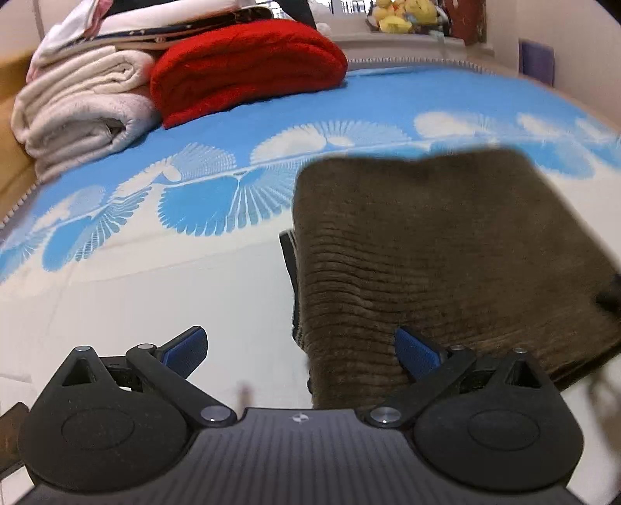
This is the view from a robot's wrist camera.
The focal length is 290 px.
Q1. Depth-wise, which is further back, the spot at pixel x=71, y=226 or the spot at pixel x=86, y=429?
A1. spot at pixel x=71, y=226

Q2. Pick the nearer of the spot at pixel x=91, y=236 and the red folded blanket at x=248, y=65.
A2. spot at pixel x=91, y=236

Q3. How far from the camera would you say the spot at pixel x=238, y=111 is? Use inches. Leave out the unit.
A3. 27.4

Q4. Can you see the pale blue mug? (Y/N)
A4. N.

